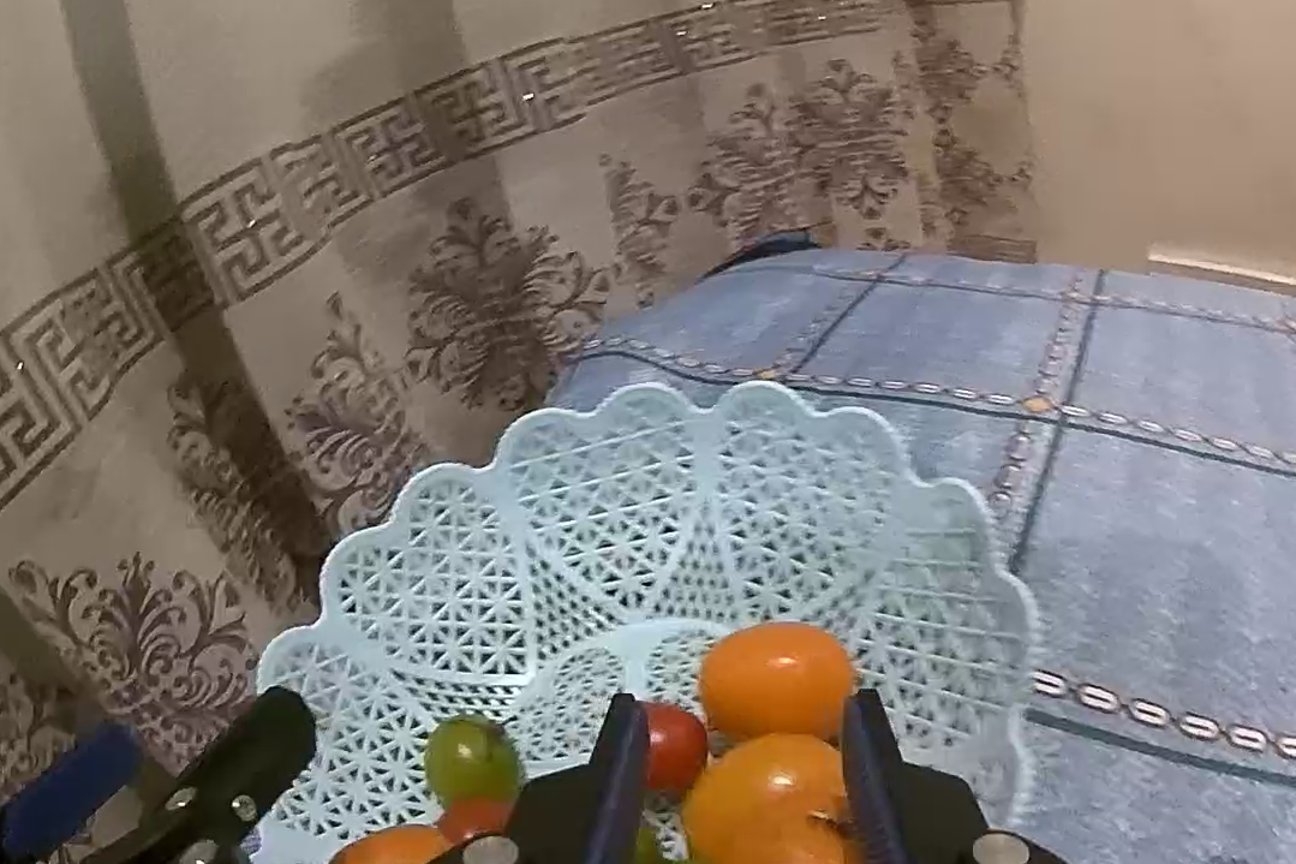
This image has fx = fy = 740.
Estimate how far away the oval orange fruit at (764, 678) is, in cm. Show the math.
True size: about 4.0 cm
Opposite edges: (699, 677), (854, 681)
Size in the image = sqrt((854 - 699)^2 + (681 - 677)^2) = 155 px
Distance = focal length * true size / size in the image = 740 * 4.0 / 155 = 19.1 cm
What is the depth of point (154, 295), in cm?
24.8
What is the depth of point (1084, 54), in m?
0.76
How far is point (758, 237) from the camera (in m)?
0.51
